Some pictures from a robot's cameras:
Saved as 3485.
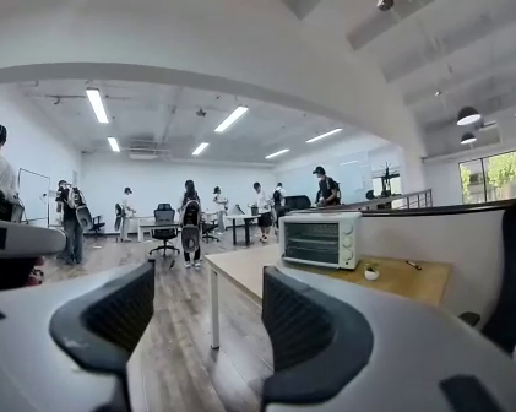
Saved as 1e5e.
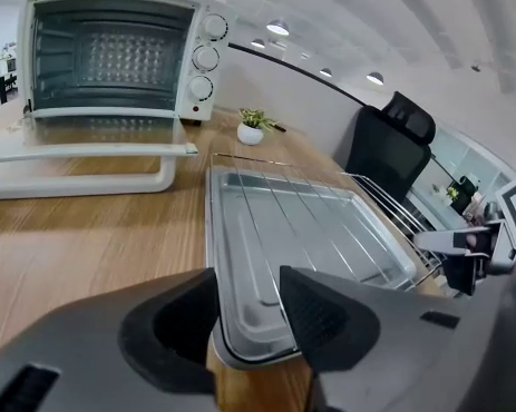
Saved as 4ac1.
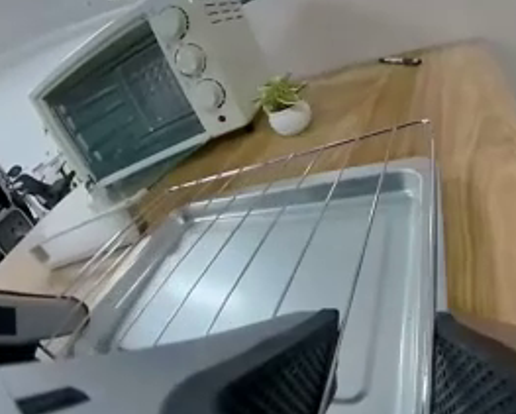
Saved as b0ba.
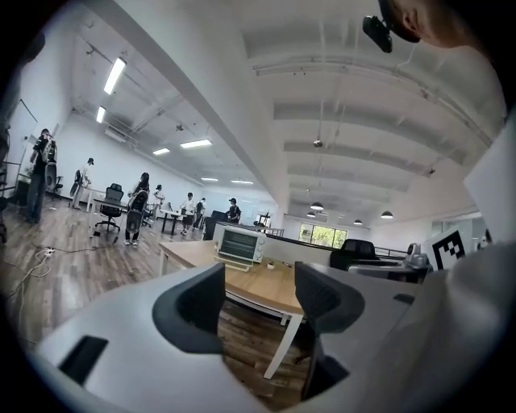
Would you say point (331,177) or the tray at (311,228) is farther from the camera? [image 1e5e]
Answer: point (331,177)
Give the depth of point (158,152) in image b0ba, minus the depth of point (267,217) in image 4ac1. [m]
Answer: 3.50 m
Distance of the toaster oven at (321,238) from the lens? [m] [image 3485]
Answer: 1.01 m
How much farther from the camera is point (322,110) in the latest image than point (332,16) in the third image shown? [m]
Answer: 1.02 m
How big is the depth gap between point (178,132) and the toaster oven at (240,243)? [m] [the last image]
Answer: 2.24 m
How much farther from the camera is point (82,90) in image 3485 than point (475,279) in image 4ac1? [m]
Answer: 1.61 m
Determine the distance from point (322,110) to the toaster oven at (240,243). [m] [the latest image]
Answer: 2.34 m
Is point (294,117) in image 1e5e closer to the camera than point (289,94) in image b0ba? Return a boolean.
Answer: true
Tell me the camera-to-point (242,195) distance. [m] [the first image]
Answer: 6.18 m
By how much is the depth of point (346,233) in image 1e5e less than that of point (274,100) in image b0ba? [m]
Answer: 1.89 m
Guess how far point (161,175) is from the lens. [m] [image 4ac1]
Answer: 0.57 m
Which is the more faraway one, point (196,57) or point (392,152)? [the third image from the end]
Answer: point (392,152)
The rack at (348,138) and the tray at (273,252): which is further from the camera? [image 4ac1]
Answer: the rack
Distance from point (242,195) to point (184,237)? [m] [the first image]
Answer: 3.53 m
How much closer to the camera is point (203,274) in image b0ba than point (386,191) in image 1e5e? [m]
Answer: 0.78 m
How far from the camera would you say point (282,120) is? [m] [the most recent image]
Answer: 2.57 m
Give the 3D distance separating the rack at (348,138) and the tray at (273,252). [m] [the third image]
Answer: 0.18 m
